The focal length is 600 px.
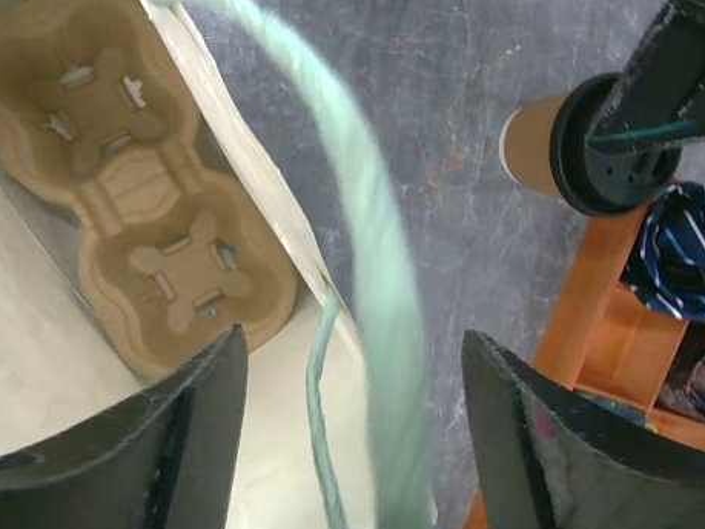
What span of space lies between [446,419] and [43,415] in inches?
12.20

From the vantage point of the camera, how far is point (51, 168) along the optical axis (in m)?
0.324

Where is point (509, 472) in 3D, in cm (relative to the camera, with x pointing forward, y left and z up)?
(11.6, -3.0, -4.0)

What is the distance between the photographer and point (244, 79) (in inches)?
15.19

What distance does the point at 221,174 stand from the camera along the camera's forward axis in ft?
1.108

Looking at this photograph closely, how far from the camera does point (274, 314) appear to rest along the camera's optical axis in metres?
0.345

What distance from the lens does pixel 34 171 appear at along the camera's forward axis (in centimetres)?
31.4

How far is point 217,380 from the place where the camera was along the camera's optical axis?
0.423ft

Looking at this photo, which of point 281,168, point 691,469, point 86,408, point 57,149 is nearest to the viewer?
point 691,469

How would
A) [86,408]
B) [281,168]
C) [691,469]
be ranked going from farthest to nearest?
[281,168]
[86,408]
[691,469]

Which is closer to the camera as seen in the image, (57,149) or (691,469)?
(691,469)

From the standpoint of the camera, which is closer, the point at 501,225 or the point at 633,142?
the point at 633,142

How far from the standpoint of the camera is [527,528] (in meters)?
0.104

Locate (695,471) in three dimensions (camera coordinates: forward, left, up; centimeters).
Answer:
(7.0, -4.1, -2.5)

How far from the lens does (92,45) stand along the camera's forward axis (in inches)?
13.00

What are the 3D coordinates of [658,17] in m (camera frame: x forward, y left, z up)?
(0.195, -0.100, 0.081)

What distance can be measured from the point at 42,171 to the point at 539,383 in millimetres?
294

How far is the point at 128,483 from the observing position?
0.081 meters

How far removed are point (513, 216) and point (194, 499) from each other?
393mm

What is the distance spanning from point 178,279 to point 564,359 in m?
0.294

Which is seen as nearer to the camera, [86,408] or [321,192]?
[86,408]

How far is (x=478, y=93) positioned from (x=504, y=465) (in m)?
0.361
